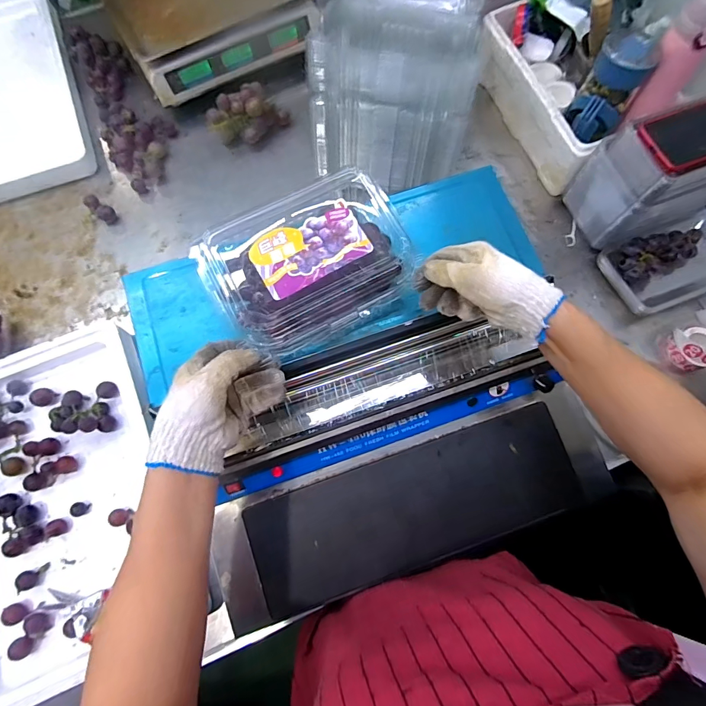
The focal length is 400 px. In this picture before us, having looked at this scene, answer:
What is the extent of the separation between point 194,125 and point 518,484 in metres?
0.824

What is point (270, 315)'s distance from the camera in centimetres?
39.1

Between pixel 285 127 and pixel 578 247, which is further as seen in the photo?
pixel 285 127

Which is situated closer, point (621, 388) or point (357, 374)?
point (621, 388)

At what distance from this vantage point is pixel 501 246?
0.503 meters

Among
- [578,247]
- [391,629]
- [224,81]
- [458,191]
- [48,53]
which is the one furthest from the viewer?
[48,53]

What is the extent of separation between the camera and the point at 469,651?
258mm

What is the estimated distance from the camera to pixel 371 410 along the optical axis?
0.434 m

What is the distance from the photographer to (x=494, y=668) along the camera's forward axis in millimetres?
240

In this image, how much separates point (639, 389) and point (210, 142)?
0.787 metres

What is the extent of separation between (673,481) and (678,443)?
40 mm

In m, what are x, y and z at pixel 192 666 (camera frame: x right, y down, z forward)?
(-0.124, 0.245, 0.310)

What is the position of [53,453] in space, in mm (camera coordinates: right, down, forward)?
(-433, 147, 587)

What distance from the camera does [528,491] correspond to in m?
0.469

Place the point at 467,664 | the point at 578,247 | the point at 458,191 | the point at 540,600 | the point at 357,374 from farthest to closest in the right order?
the point at 578,247
the point at 458,191
the point at 357,374
the point at 540,600
the point at 467,664

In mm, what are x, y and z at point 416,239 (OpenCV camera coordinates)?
(83, -145, 511)

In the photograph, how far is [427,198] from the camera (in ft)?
1.691

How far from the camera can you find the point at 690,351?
58.4 cm

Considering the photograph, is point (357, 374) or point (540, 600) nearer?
point (540, 600)

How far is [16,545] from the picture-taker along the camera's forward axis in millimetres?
556

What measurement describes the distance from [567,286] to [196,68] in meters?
0.766

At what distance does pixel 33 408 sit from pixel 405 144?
0.675m

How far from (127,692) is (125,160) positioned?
2.623 ft
